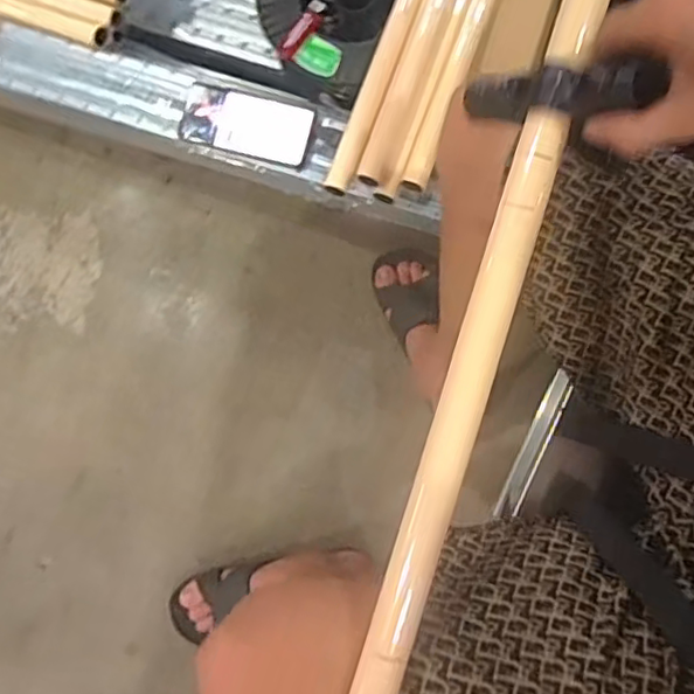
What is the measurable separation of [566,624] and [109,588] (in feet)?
2.342

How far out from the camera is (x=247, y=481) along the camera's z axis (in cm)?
98.1

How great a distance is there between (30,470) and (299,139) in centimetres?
56.4

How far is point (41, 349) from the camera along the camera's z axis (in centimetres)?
105.8

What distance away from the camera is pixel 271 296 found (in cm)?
100.8

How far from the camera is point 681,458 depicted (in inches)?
18.07

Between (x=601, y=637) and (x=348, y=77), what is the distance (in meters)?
0.667

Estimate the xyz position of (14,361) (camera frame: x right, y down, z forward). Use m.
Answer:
(-0.449, 0.012, 1.069)

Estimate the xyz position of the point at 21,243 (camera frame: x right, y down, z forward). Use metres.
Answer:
(-0.458, -0.156, 1.088)

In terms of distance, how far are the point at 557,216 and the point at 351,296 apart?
0.530 metres

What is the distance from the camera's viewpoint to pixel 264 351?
998mm

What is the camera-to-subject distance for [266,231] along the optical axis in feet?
3.346

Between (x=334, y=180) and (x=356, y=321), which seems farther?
(x=356, y=321)

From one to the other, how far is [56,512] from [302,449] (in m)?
0.324

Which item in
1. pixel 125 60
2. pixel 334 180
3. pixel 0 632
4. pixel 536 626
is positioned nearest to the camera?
pixel 536 626

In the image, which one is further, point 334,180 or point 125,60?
point 125,60

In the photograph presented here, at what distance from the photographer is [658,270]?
46.3cm

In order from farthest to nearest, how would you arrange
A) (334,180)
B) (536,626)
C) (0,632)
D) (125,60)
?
(0,632) → (125,60) → (334,180) → (536,626)

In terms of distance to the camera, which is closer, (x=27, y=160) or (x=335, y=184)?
(x=335, y=184)

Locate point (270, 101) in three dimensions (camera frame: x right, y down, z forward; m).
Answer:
(-0.090, -0.304, 0.863)

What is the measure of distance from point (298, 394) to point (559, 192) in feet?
1.870

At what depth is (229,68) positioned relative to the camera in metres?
0.966

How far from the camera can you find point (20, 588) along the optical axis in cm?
102.9
